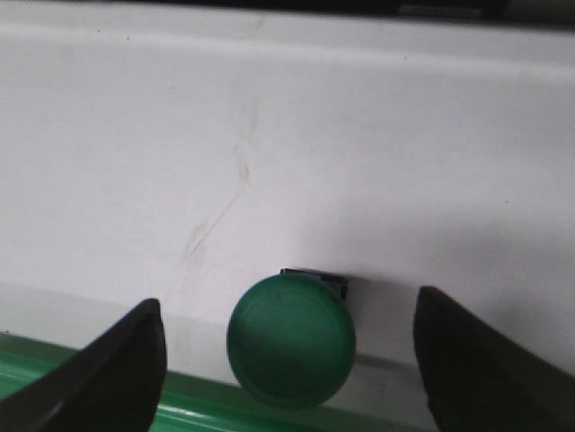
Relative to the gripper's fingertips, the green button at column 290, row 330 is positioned 1 millimetre to the left, 10 millimetres down and 12 millimetres forward.
